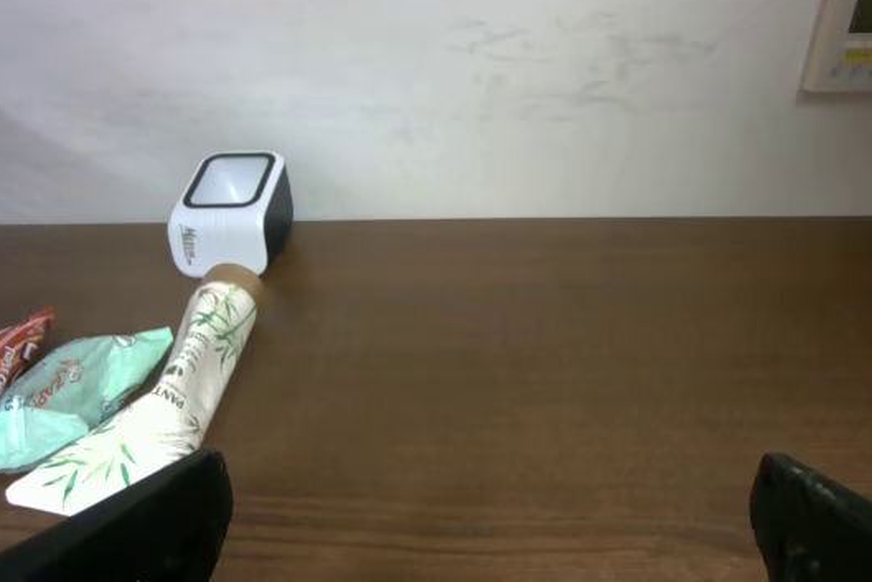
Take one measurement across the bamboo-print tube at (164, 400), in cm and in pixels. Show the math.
Physical size ≈ 18.7 cm
Edges: (60, 514), (258, 299)
Apparent size = √((258 − 60)² + (514 − 299)²) = 292 px
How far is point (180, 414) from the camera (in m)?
0.304
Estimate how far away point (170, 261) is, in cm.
54.4
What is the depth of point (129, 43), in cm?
54.2
